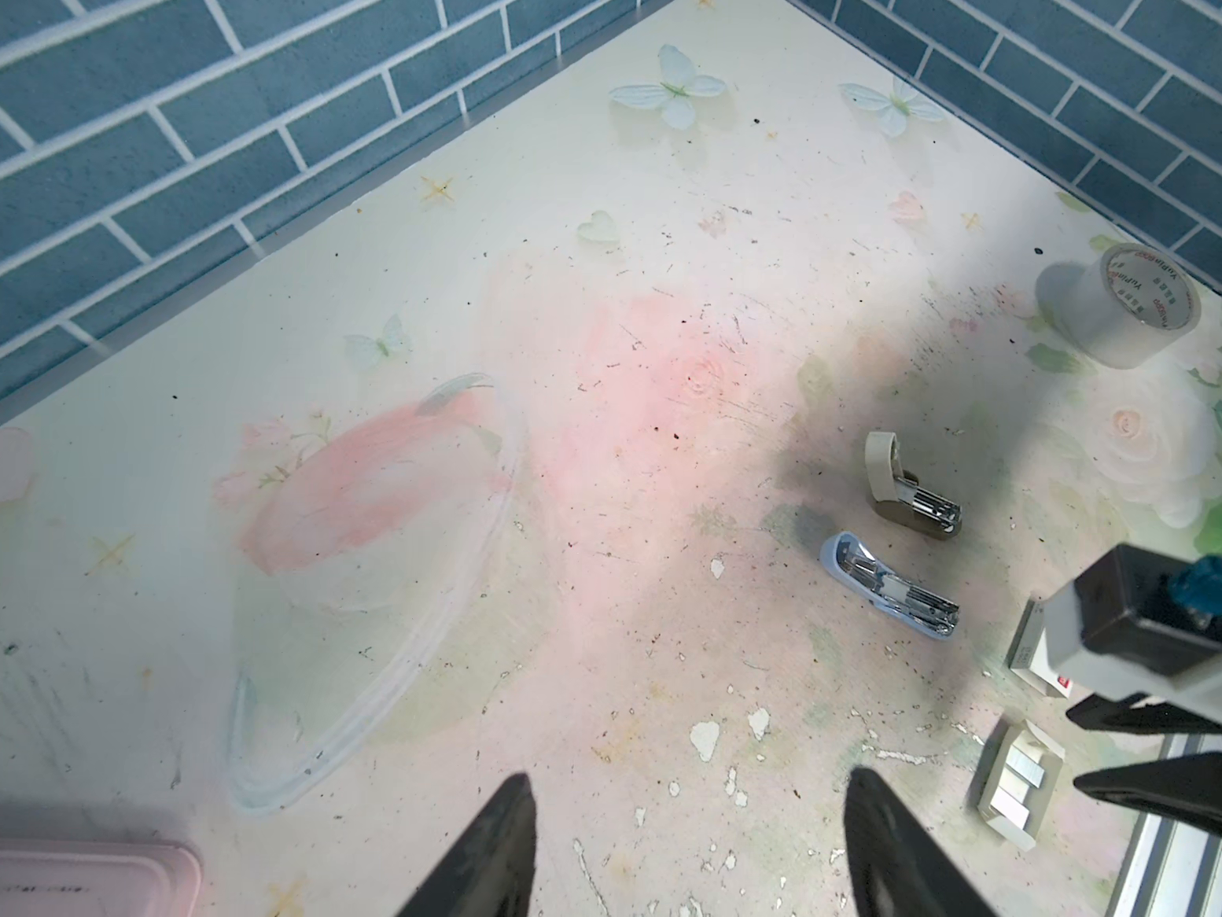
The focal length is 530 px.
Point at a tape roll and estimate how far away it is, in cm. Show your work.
Position in the image: (1129, 305)
Endpoints: (1093, 265), (1164, 347)
Apparent size = √((1164 − 1093)² + (347 − 265)²) = 108 px
Actual size ≈ 8.6 cm
Depth = focal length × actual size / apparent size = 530 × 8.6 / 108 = 42.2 cm
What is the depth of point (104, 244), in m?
0.354
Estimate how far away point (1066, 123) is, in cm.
56.3
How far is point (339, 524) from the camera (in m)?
0.343
